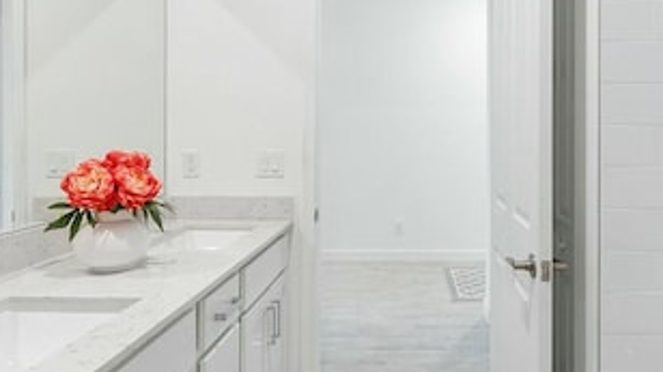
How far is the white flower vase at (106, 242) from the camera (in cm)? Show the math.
Endpoints: (71, 242), (151, 242)
Actual size ≈ 20.6 cm
Size in pixels = 151 - 71 = 80 px
Focal length ≈ 610 px
Distance from the camera = focal length × actual size / size in pixels = 610 × 20.6 / 80 = 157.1 cm
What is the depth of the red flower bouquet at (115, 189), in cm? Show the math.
Endpoints: (48, 206), (170, 206)
Actual size ≈ 31.9 cm
Size in pixels = 170 - 48 = 122 px
Distance from the camera = focal length × actual size / size in pixels = 610 × 31.9 / 122 = 159.5 cm
